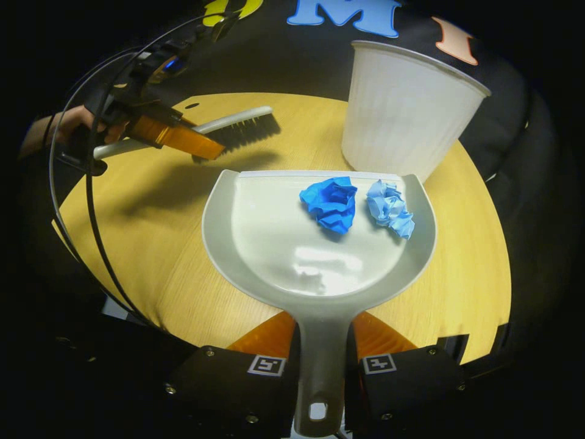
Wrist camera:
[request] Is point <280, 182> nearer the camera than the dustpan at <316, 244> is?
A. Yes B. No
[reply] B. No
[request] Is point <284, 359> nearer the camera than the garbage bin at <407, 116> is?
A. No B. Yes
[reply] B. Yes
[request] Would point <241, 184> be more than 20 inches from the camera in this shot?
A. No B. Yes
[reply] A. No
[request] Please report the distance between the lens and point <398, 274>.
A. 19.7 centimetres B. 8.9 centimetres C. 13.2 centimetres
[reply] C. 13.2 centimetres
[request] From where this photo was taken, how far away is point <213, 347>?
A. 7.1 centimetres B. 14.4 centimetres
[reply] A. 7.1 centimetres
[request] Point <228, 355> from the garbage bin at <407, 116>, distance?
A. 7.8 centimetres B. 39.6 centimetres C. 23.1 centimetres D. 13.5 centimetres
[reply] C. 23.1 centimetres
